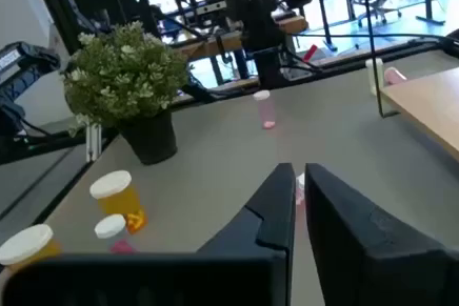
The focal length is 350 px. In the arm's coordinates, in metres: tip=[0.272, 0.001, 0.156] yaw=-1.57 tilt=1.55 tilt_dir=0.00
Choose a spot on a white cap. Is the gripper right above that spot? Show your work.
White cap: pixel (114, 182)
Going straight down, the gripper lands: below the image
Gap right in the image: about -0.248 m
Gap up in the image: about 0.287 m
Image right, in the arm's axes = (cos(yaw), sin(yaw)) = (cos(-1.57), sin(-1.57)) = (0.001, -1.000)
Image up, in the arm's axes = (-sin(yaw), cos(yaw)) = (1.000, 0.001)
Move = gap right * image right + gap up * image up = -0.248 * (0.001, -1.000) + 0.287 * (1.000, 0.001) = (0.287, 0.248) m
Target = tip + move = (0.272, 0.001) + (0.287, 0.248) = (0.559, 0.249) m
Length of the move = sqrt(0.287^2 + 0.248^2) = 0.379 m
Lined up (within 0.02 m)? 0.379 >= 0.02, so no
